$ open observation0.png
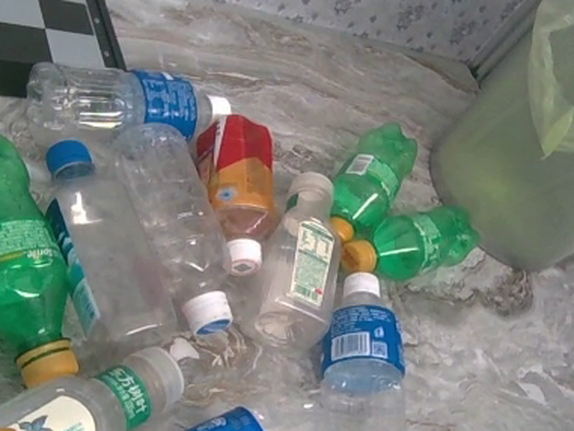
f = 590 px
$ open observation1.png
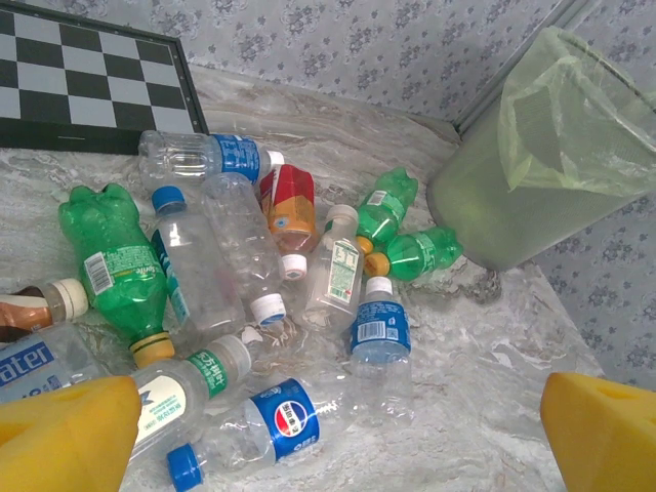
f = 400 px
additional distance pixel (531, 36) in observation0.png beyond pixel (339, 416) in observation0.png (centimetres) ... 13.5
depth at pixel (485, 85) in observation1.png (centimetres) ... 88.0
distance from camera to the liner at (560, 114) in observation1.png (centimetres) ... 44.7
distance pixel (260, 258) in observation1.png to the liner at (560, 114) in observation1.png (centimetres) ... 36.6
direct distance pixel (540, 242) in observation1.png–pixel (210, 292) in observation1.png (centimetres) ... 48.9
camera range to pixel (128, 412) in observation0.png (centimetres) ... 34.0
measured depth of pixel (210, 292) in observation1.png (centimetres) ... 34.7
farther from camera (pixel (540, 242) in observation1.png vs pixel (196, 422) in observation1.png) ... pixel (540, 242) in observation1.png
